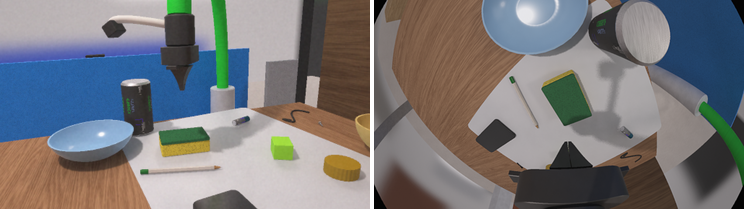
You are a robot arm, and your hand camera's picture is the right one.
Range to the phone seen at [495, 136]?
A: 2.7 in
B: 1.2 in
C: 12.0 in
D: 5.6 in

C

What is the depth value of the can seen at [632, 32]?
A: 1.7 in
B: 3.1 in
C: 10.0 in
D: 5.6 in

B

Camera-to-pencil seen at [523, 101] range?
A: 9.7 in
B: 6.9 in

A

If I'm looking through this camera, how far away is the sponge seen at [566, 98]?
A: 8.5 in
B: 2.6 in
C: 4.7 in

A

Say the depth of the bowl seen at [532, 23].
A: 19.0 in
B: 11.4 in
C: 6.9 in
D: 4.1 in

C

